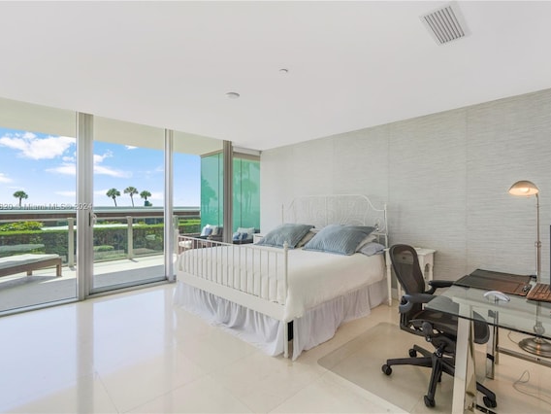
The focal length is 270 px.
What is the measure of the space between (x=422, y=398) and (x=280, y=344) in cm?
109

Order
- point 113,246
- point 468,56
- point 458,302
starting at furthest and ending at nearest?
point 113,246
point 468,56
point 458,302

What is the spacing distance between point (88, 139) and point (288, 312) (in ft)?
11.8

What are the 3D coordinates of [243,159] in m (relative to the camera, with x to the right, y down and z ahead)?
(-0.66, -0.96, 5.51)

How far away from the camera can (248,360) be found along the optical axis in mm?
2274

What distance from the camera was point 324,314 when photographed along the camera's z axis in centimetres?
265

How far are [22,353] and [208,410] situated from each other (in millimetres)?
1913

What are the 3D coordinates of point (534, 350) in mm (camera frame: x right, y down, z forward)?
(2255, 1242, 2310)

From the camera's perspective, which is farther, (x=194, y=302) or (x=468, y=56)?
(x=194, y=302)

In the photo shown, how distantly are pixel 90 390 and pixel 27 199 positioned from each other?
2.73 m

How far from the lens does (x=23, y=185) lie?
3392 mm

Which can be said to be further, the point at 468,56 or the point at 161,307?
the point at 161,307

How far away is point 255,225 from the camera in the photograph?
5709mm

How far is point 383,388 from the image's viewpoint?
190 centimetres

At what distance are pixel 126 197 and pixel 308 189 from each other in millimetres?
2939

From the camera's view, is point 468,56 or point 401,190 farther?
point 401,190

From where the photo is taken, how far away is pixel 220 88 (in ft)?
8.83

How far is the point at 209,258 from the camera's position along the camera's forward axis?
307 cm

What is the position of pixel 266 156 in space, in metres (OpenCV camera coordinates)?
(-0.18, -1.02, 5.48)

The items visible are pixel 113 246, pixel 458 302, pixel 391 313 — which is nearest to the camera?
pixel 458 302

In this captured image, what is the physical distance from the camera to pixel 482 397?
180 cm

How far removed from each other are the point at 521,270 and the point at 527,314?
1700 mm

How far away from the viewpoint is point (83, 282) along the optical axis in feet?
12.2
